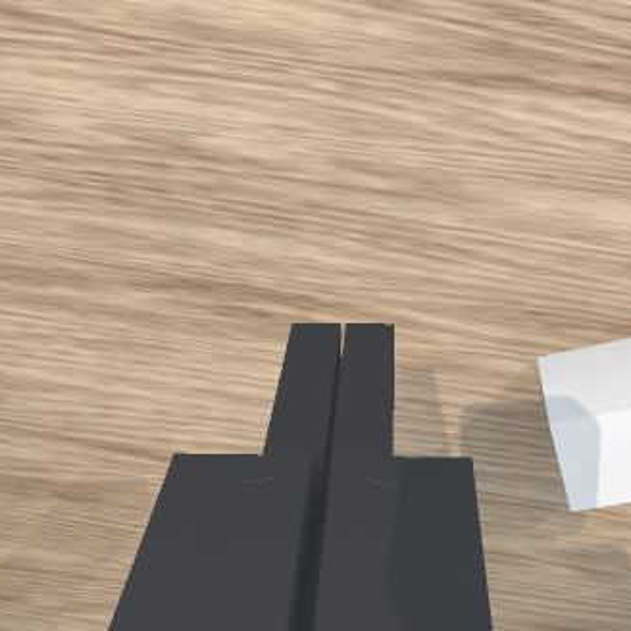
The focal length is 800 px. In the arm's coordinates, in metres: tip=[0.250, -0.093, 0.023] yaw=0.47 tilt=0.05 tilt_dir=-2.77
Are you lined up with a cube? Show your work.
Cube: at (612, 424)
Spot straight below the gripper: (372, 213)
Error right in the image ≈ 0.065 m
Error up in the image ≈ -0.046 m
Image right, in the arm's axes = (cos(yaw), sin(yaw)) = (cos(0.47), sin(0.47)) = (0.892, 0.453)
Image up, in the arm's axes = (-sin(yaw), cos(yaw)) = (-0.453, 0.892)
Move = error right × image right + error up × image up = 0.065 × (0.892, 0.453) + (-0.046) × (-0.453, 0.892) = (0.079, -0.012) m
New position = tip + move = (0.250, -0.093) + (0.079, -0.012) = (0.329, -0.105) m
Distance to move = √(0.079² + (-0.012)²) = 0.080 m
Lined up (within 0.02 m)? 0.080 ≥ 0.02, so no
